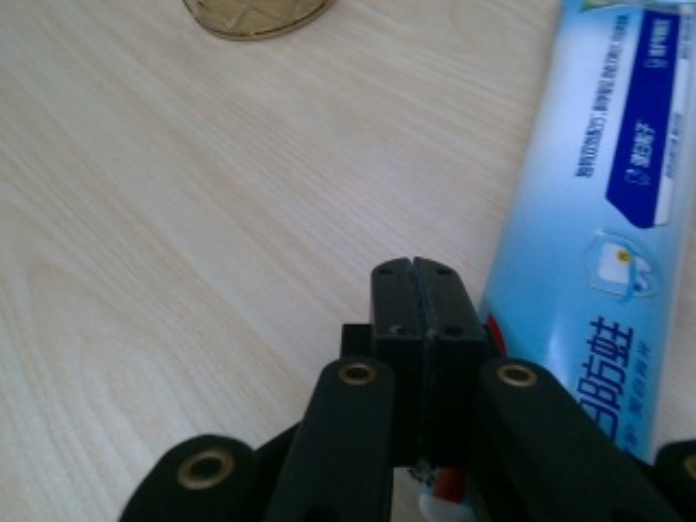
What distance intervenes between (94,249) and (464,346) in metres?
0.135

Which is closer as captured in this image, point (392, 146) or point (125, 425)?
point (125, 425)

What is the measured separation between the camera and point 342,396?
65 millimetres

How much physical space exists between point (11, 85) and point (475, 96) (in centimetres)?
19.7

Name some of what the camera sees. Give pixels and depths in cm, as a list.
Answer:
- toothpaste tube (607, 218): 11.2 cm

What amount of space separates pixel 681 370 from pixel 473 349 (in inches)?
2.95

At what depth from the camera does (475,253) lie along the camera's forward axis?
137 millimetres

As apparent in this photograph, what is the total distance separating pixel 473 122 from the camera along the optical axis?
159mm

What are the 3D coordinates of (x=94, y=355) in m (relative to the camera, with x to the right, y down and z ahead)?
(-0.075, 0.028, 0.141)

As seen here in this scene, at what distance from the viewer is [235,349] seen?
0.442 feet

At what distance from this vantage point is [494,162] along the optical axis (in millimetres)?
150

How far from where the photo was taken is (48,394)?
137 millimetres

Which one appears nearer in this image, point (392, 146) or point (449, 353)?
point (449, 353)

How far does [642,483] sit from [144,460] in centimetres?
11.7

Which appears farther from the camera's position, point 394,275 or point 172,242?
point 172,242

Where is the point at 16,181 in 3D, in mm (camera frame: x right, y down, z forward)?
(-125, -30, 181)

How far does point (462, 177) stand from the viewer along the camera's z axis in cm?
15.0

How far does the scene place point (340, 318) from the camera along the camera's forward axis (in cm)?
13.4
